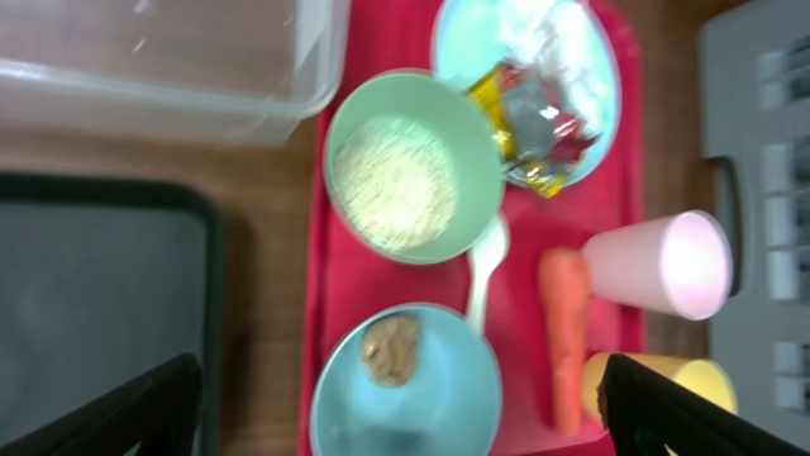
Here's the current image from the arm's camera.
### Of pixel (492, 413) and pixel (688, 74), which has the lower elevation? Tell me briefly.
It's pixel (688, 74).

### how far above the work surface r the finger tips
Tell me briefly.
The drop is 0.182 m.

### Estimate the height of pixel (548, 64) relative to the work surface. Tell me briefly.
It's 0.032 m up.

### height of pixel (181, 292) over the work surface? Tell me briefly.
Its height is 0.000 m.

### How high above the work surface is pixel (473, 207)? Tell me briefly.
Its height is 0.034 m.

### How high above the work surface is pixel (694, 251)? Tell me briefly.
Its height is 0.085 m.

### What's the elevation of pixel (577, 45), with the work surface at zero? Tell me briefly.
It's 0.036 m up.

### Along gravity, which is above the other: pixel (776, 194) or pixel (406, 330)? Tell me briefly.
Pixel (776, 194) is higher.

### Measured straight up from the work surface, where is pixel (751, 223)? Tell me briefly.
Its height is 0.039 m.

